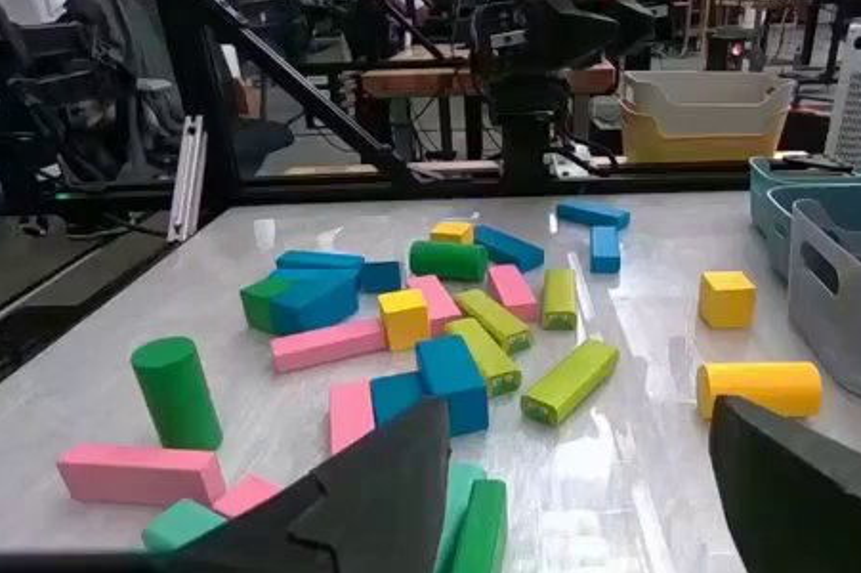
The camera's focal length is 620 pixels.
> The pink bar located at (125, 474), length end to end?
3.1 in
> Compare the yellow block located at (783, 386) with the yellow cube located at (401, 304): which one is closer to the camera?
The yellow block
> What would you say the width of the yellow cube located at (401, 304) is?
1.2 in
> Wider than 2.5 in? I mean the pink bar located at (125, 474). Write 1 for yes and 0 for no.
0
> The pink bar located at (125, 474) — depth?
11.7 in
